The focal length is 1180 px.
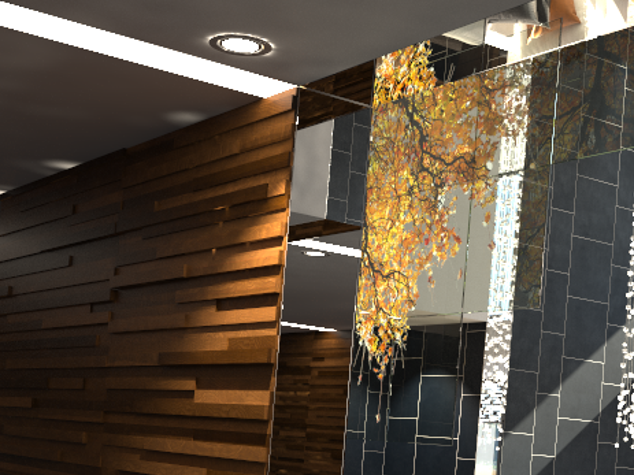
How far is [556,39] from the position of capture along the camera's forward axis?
11.2 feet

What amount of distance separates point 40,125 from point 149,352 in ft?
3.32

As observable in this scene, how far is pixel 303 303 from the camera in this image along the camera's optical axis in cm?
398

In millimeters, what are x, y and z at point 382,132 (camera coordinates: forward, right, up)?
(5730, 309, 481)

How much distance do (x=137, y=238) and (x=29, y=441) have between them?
4.38 feet

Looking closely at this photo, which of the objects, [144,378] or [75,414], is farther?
[75,414]

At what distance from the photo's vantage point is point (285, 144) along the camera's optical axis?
4047 mm

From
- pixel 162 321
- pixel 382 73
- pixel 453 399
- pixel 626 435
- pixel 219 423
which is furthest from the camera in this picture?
pixel 626 435

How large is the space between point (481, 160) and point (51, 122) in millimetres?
1773

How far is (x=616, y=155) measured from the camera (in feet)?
37.4

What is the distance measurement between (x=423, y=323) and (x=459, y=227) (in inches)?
17.6

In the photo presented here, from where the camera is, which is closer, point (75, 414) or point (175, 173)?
point (175, 173)

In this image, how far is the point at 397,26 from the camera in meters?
3.44

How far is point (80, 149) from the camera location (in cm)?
520

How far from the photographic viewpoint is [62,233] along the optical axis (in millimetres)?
5574

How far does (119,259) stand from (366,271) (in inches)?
49.3

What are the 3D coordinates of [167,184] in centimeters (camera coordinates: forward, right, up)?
(473, -59, 20)

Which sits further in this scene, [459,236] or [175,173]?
[459,236]

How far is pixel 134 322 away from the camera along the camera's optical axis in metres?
4.75

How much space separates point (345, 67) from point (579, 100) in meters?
1.27

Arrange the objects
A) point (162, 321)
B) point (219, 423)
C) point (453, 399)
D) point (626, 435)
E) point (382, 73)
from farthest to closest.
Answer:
point (626, 435)
point (453, 399)
point (162, 321)
point (219, 423)
point (382, 73)

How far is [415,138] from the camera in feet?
18.1

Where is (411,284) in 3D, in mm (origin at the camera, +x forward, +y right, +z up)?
(5350, 425, -216)
